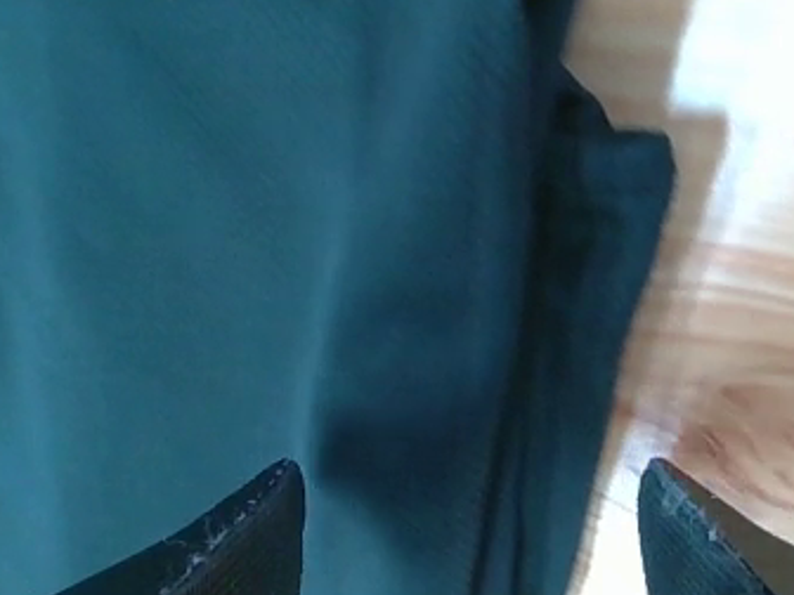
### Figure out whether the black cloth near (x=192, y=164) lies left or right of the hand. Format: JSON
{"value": "left"}

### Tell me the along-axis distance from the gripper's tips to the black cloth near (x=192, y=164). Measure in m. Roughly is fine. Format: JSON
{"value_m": 0.06}

